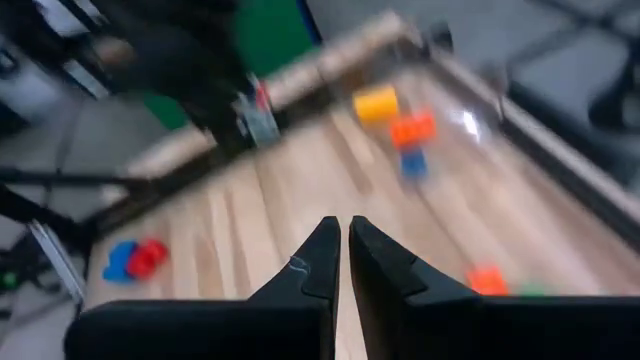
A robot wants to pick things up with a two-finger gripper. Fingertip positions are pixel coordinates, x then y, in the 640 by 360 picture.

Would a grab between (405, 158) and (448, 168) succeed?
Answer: No

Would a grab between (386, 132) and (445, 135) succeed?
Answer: Yes

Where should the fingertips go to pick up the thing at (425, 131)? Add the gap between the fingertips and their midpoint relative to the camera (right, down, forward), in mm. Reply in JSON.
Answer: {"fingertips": [[388, 138], [429, 144]], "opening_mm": 63, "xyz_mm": [134, -53, 486]}

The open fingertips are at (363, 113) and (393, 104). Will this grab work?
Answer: No

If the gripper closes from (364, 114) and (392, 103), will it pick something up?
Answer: No

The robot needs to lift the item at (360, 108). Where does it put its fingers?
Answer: [[355, 123], [400, 98]]

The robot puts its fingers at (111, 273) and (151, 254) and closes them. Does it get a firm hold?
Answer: No

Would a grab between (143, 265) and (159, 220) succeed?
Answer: No

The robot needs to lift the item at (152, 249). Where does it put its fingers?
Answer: [[120, 288], [141, 240]]

